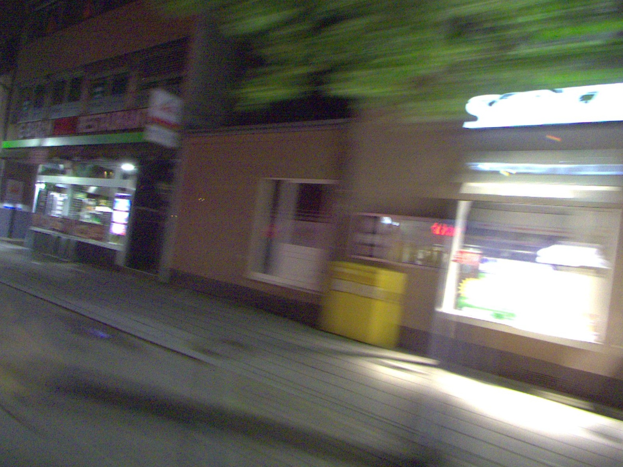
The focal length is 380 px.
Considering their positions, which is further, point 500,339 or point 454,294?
point 500,339

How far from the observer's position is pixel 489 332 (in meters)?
5.71

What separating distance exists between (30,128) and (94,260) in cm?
726

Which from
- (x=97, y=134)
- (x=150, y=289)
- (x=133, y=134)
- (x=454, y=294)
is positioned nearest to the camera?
(x=454, y=294)

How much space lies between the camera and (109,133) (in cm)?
1171

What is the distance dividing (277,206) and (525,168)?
5.59 m

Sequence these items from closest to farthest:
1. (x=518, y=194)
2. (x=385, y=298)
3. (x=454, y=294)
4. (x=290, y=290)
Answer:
(x=454, y=294)
(x=518, y=194)
(x=385, y=298)
(x=290, y=290)

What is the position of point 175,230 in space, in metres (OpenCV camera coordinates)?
(-3.58, -0.08, 10.04)

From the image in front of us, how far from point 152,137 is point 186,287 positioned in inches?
144

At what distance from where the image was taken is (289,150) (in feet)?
27.1

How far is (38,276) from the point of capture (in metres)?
8.21

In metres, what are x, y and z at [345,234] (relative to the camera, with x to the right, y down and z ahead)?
(0.62, 0.02, 7.17)

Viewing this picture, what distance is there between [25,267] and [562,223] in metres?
12.5

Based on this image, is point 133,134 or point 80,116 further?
point 80,116

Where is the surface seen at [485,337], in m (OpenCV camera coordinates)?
(2.59, 1.49, 5.72)

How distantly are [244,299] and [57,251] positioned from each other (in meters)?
8.79

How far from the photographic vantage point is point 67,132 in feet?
43.9

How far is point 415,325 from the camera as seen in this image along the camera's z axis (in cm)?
626

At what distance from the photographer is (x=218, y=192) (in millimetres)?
9297

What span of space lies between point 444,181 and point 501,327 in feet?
7.61

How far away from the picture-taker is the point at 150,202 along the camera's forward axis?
1162 cm

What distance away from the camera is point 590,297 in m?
5.49

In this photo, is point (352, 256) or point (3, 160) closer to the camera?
point (352, 256)
